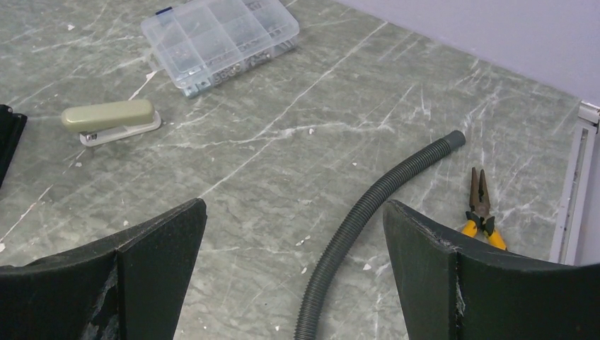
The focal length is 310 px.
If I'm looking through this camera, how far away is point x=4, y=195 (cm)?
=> 38.7 cm
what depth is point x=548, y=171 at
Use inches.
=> 16.6 in
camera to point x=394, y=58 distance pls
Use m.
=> 0.494 m
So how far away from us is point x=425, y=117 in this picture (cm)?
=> 45.1 cm
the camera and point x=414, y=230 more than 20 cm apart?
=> no
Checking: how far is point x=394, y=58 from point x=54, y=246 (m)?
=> 0.536 m
